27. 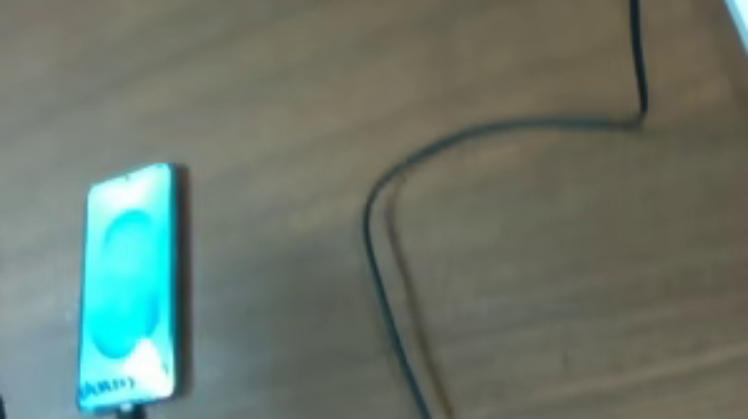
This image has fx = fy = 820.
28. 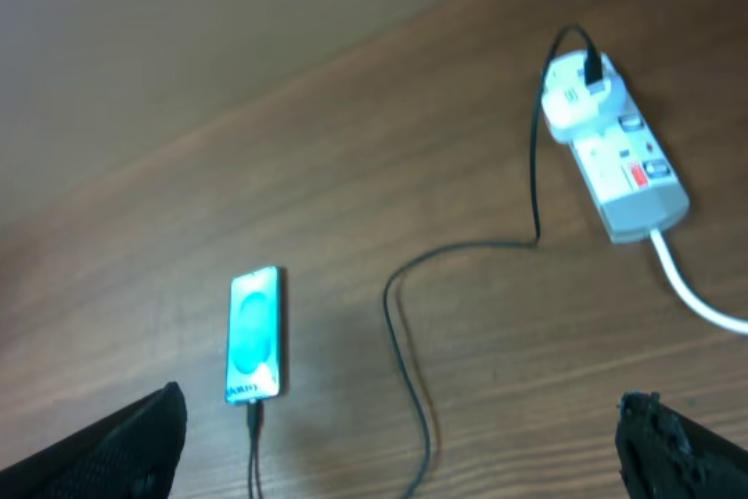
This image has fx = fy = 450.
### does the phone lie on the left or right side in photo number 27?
left

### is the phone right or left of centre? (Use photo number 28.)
left

